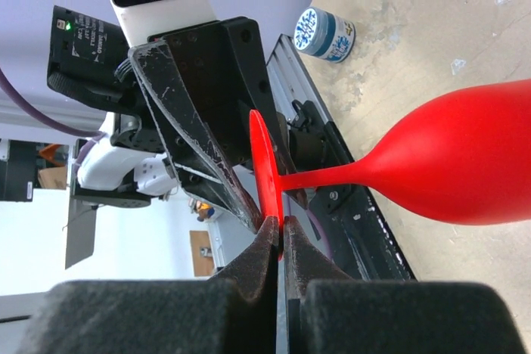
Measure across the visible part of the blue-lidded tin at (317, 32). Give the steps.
Physical size ≈ 9.0 cm
Edges: (296, 25), (352, 44)
Size in the image = √((352 - 296)² + (44 - 25)²) = 59 px
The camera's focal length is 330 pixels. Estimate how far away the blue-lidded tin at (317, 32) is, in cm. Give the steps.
Distance from the camera = focal length · physical size / size in the image = 330 · 9.0 / 59 = 50.3 cm
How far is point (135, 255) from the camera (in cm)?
254.9
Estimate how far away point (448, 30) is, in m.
0.36
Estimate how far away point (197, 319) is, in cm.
3.2
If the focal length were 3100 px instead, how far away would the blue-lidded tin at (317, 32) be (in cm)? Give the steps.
Distance from the camera = focal length · physical size / size in the image = 3100 · 9.0 / 59 = 472.9 cm
